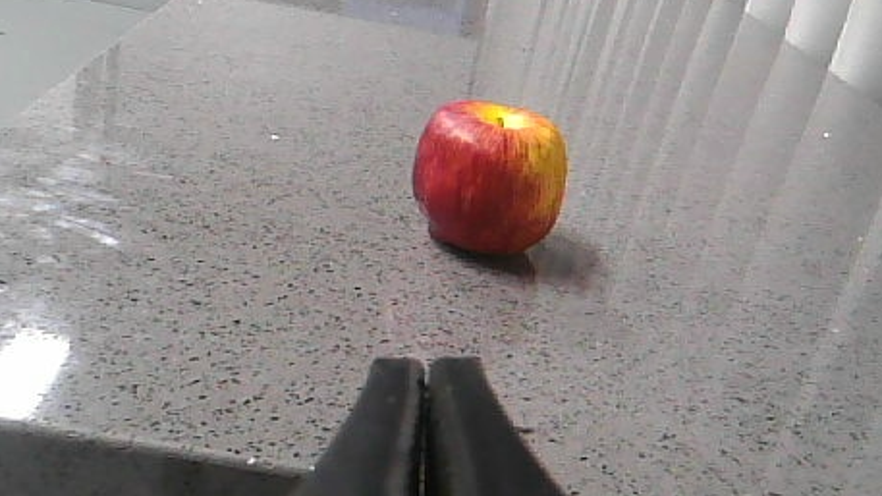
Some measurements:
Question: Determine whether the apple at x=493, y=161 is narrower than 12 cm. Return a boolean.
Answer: true

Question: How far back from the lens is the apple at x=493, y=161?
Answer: The apple at x=493, y=161 sits about 0.416 m away.

